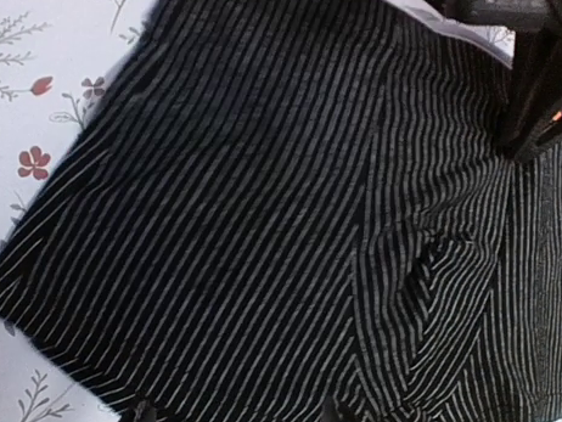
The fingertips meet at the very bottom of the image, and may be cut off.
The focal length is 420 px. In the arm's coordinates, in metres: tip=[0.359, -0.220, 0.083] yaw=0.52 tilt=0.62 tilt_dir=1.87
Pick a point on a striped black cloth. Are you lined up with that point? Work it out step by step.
Striped black cloth: at (286, 221)
Going straight down, the gripper lands at: (211, 359)
Error right in the picture ≈ 0.033 m
Error up in the picture ≈ 0.061 m
Picture right, in the arm's axes = (cos(yaw), sin(yaw)) = (cos(0.52), sin(0.52)) = (0.868, 0.497)
Picture up, in the arm's axes = (-sin(yaw), cos(yaw)) = (-0.497, 0.868)
Move = error right × picture right + error up × picture up = 0.033 × (0.868, 0.497) + 0.061 × (-0.497, 0.868) = (-0.002, 0.069) m
New position = tip + move = (0.359, -0.220) + (-0.002, 0.069) = (0.357, -0.151) m
Distance to move = √((-0.002)² + 0.069²) = 0.069 m
Lined up (within 0.02 m)? 0.069 ≥ 0.02, so no
